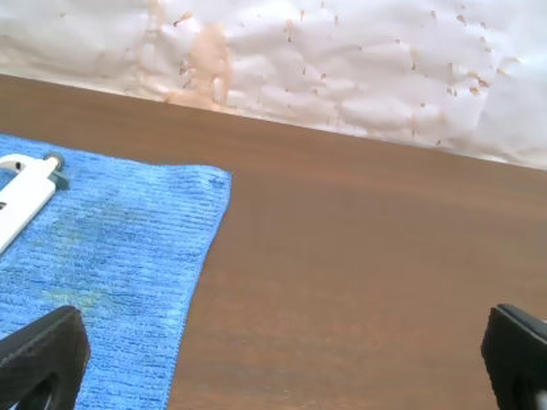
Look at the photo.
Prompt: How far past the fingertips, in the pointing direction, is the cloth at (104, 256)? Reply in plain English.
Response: Depth-wise, along the approach, the cloth at (104, 256) lies in front of the fingers by 186 millimeters.

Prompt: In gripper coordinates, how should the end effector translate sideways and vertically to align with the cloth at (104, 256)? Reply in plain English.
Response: To center the cloth at (104, 256) on the tool axis, the gripper moves 145 millimeters to the left and 129 millimeters down.

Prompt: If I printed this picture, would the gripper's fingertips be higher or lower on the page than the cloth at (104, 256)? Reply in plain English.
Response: In the picture, the gripper's fingertips appear lower than the cloth at (104, 256).

